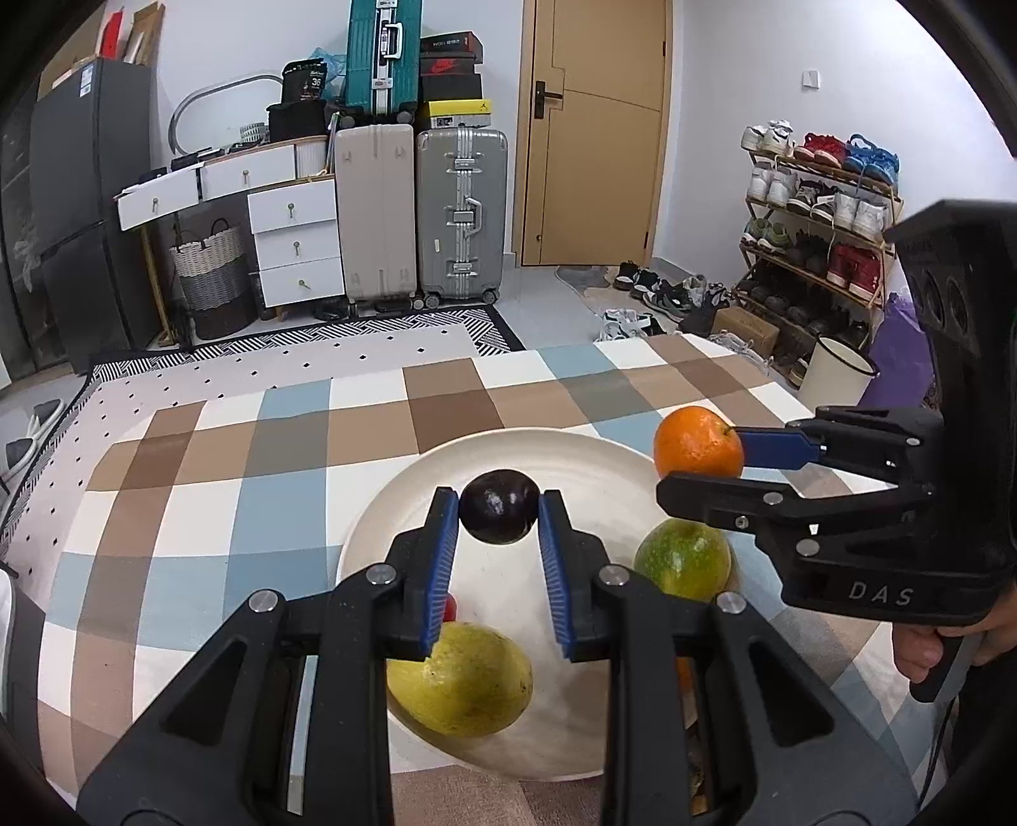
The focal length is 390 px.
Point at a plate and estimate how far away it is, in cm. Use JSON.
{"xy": [605, 483], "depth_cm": 27.6}
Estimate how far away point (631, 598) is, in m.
0.066
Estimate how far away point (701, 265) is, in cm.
233.8
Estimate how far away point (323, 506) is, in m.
0.258
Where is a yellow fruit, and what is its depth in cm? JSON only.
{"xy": [475, 683], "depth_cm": 12.3}
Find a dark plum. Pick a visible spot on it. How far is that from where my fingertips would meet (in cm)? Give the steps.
Where the fingertips would meet: pixel (497, 500), depth: about 13.1 cm
Dark plum: pixel (499, 500), depth: about 12.2 cm
Ahead = object depth - fingertip depth = 12.2 - 13.1 = -0.9 cm
Right of the fingertips: about 0.1 cm
Down from the fingertips: about -0.2 cm
Distance = sqrt(ahead^2 + right^2 + down^2) = sqrt((-0.9)^2 + 0.1^2 + (-0.2)^2) = 0.9 cm
